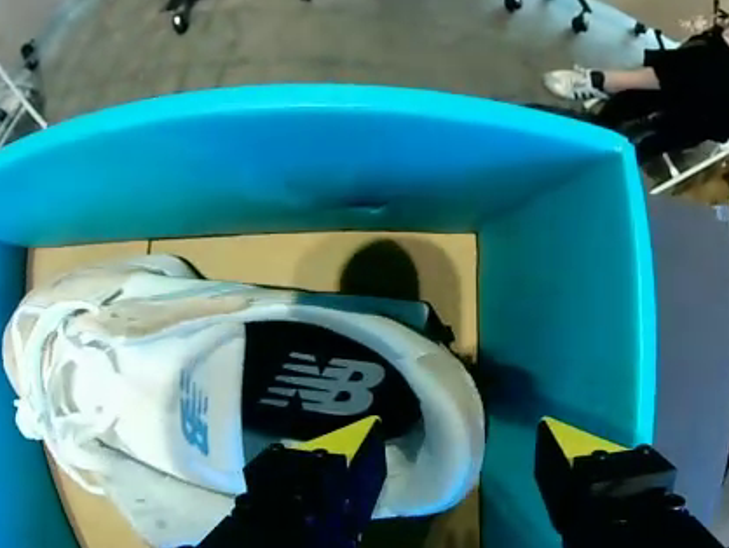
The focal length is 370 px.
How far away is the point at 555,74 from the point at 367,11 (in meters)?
0.72

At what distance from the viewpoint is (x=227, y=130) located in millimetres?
91

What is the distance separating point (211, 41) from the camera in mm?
1065

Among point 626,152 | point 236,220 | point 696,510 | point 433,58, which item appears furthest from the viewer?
point 433,58

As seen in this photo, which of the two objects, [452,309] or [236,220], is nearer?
[236,220]

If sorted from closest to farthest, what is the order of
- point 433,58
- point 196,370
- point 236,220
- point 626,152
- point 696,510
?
point 626,152, point 196,370, point 236,220, point 696,510, point 433,58

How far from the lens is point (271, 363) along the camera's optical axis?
0.16 m

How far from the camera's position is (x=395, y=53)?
3.570 ft

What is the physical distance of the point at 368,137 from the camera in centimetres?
9.8

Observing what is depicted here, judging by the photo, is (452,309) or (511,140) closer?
(511,140)

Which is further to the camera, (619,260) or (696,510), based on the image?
(696,510)

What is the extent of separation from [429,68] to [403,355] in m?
1.22

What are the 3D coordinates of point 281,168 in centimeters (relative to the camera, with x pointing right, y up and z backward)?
(-2.9, 3.5, -12.0)

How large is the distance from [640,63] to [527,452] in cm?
190.5

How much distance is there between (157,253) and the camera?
0.21 meters

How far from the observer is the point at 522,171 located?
11.6 cm

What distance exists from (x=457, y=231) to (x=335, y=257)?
7.4 centimetres

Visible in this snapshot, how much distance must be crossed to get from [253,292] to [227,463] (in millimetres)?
59

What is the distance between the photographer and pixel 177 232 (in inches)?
7.83

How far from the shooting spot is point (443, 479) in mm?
92

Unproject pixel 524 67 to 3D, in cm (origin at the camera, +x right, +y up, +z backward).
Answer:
(53.8, 78.0, -110.9)

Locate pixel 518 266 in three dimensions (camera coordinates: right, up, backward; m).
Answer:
(0.072, 0.004, -0.161)

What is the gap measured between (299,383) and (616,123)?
138.5 cm
